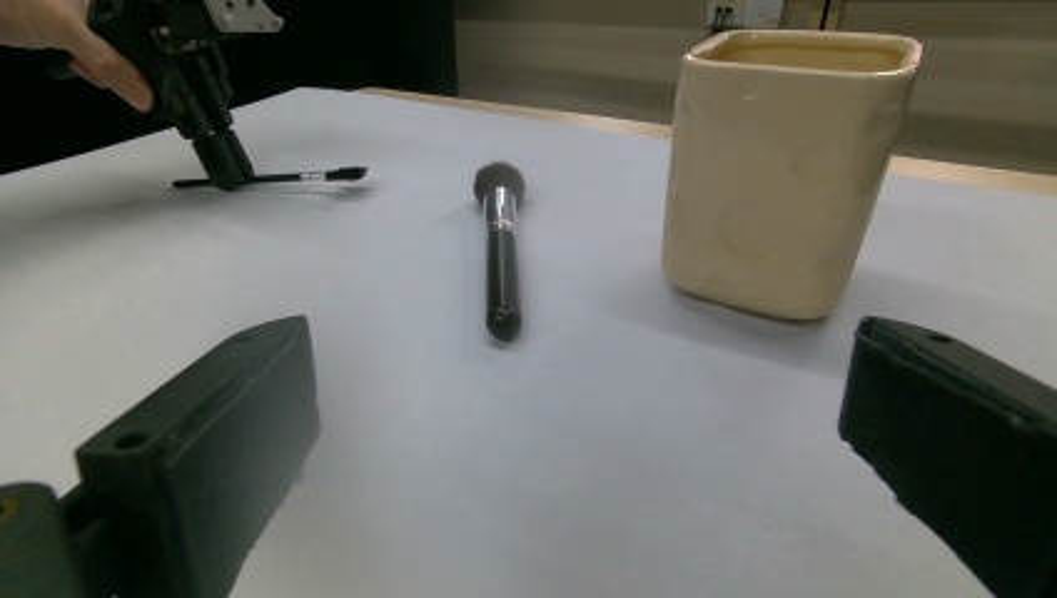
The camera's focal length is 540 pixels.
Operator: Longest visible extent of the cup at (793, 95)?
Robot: 13.1 centimeters.
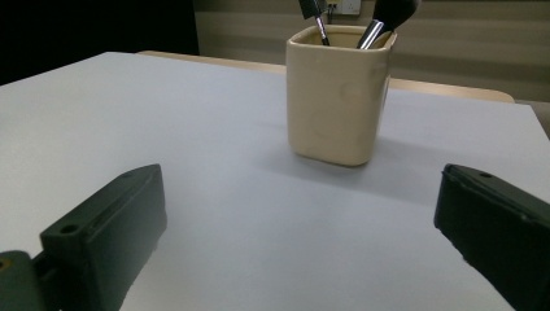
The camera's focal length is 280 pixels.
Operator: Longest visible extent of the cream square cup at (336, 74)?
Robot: 13.0 centimeters.
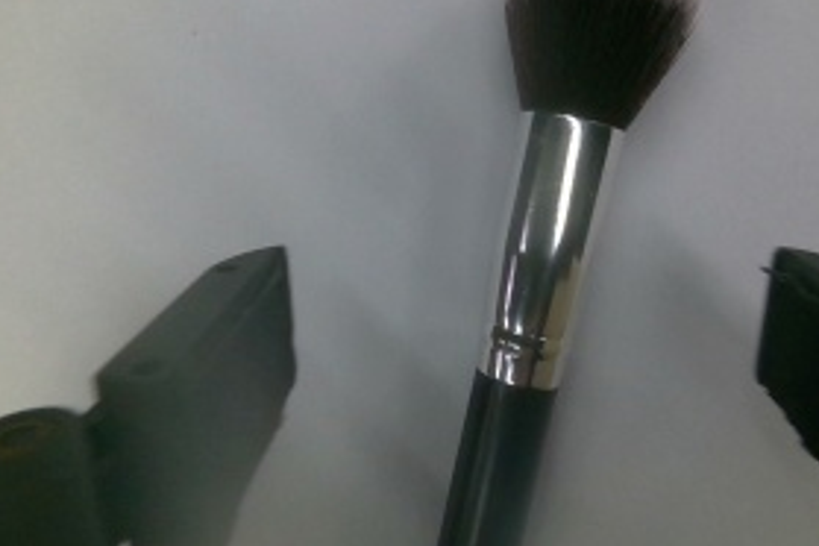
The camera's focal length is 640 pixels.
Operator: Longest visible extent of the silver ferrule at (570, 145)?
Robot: 4.9 centimeters.
